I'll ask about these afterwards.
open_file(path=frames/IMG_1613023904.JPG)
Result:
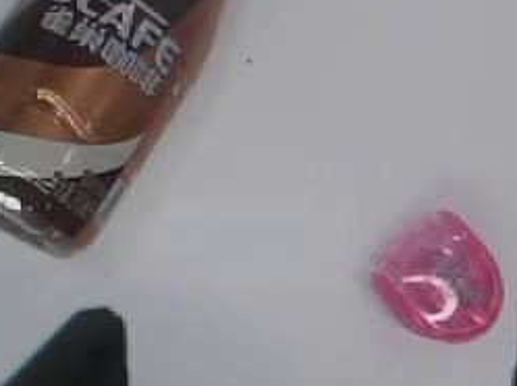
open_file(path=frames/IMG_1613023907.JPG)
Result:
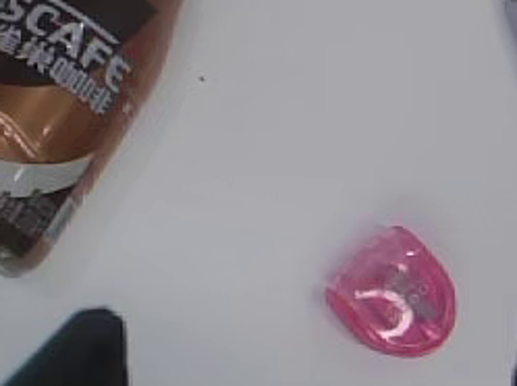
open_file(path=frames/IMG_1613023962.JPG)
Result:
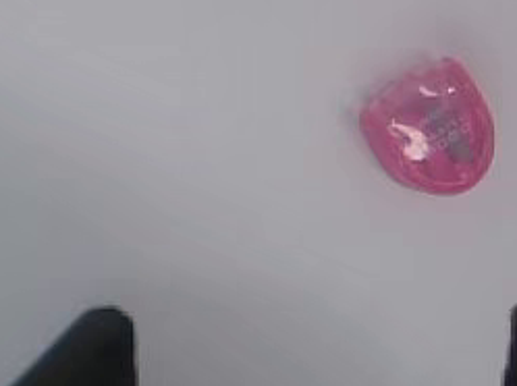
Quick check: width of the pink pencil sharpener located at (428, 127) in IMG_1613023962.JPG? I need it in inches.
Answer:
1.5 inches.
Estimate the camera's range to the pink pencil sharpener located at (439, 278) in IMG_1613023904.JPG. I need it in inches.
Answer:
13.4 inches.
